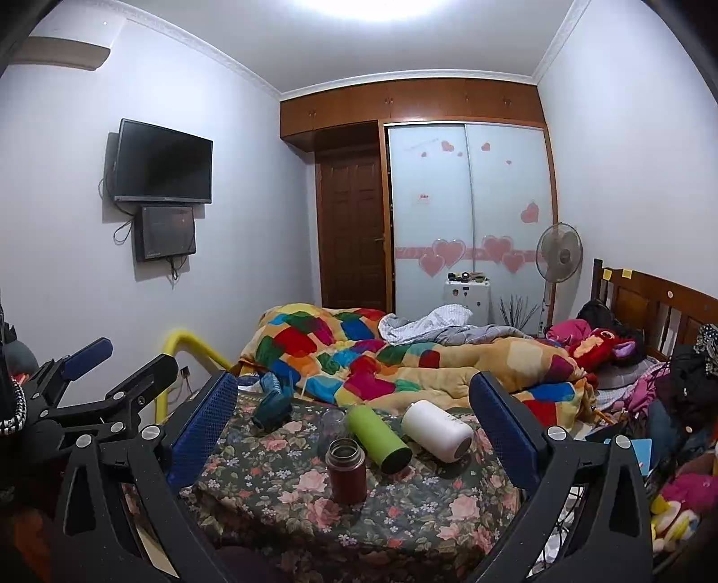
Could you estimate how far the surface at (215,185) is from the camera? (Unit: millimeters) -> 1662 mm.
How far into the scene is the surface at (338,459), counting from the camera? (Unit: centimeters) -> 34.7 cm.
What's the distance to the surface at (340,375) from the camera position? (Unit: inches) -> 40.1 in.
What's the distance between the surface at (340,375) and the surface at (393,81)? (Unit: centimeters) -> 253.3 cm.
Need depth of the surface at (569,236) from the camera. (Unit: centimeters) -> 144.0 cm.
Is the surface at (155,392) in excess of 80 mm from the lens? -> Yes.
